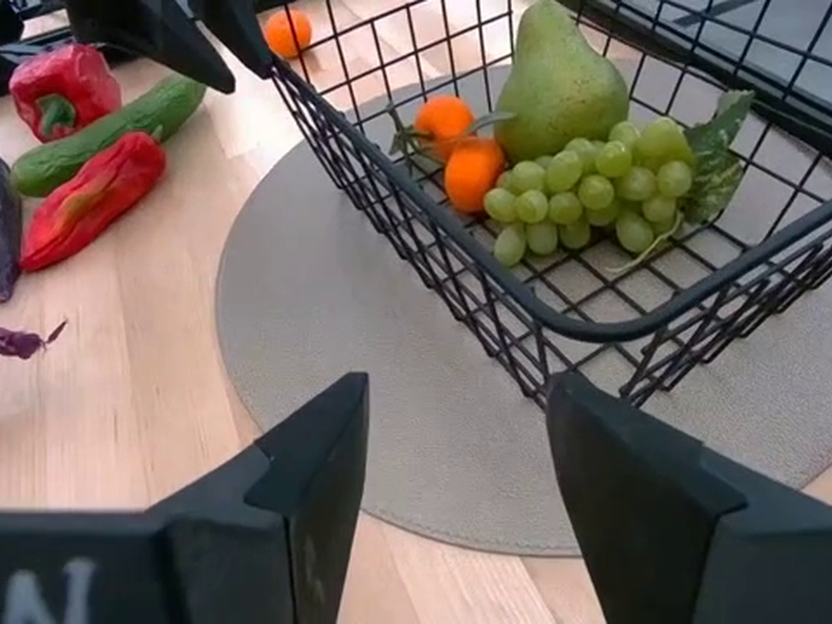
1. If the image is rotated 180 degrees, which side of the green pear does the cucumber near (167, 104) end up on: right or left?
right
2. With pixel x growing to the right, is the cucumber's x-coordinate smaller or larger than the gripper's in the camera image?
smaller
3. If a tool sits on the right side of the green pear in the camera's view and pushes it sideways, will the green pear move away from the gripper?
no
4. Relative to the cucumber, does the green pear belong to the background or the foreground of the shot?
the foreground
